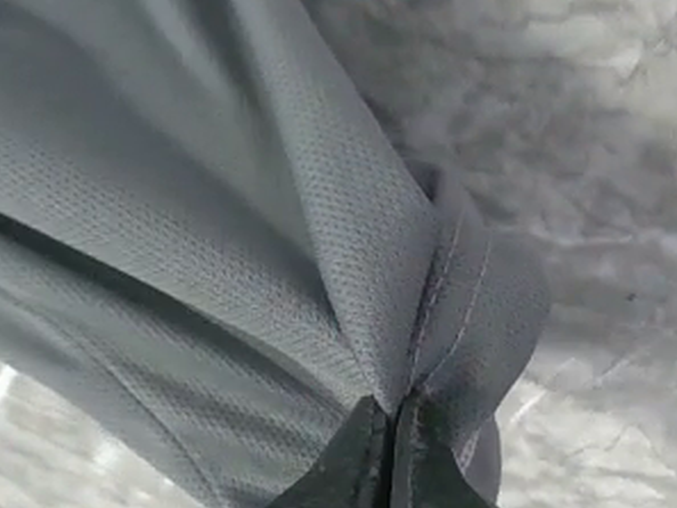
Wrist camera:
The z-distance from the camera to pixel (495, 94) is 22 centimetres.
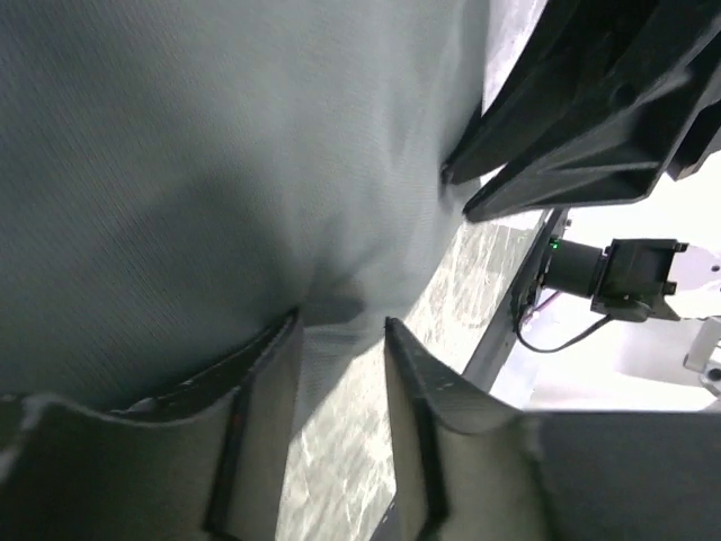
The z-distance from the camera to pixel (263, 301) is 14 centimetres.
